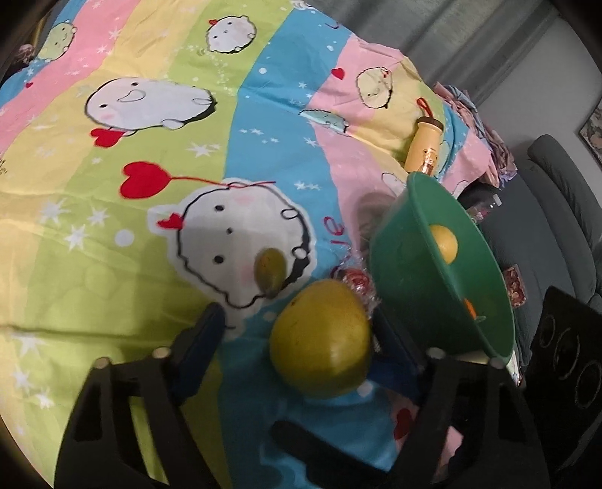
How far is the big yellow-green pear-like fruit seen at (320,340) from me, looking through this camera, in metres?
roughly 0.094 metres
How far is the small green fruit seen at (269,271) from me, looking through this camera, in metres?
roughly 0.137 metres
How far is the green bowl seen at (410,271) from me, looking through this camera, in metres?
roughly 0.142 metres
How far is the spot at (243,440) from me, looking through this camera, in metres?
roughly 0.083 metres
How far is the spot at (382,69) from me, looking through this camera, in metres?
roughly 0.316 metres
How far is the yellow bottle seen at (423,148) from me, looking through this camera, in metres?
roughly 0.399 metres
